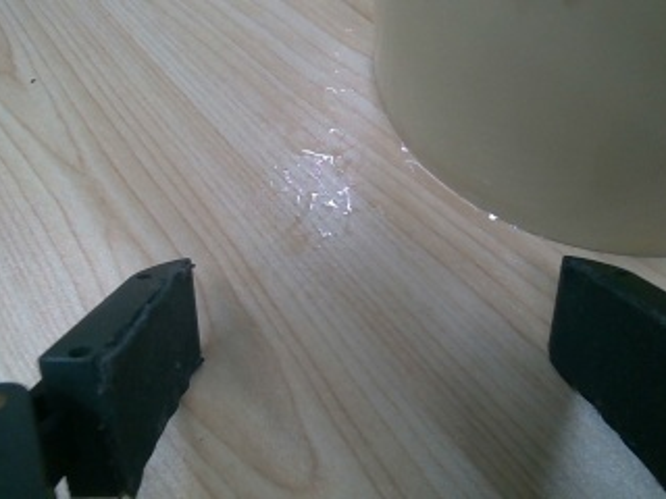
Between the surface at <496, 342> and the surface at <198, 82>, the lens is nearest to the surface at <496, 342>.
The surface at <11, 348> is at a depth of ten centimetres.
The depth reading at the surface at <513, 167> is ten centimetres.
